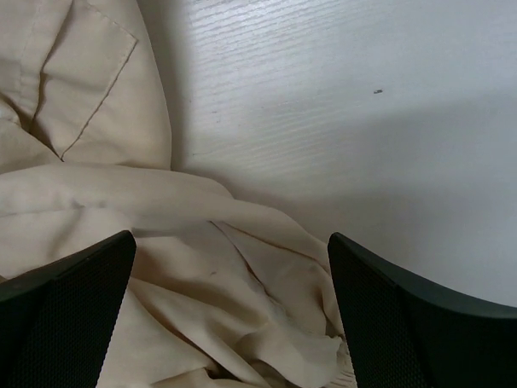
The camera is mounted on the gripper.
[request] The gripper tips — how far from the trousers at (226,315)? Tell me briefly.
[reply] Estimated at 6.7 cm.
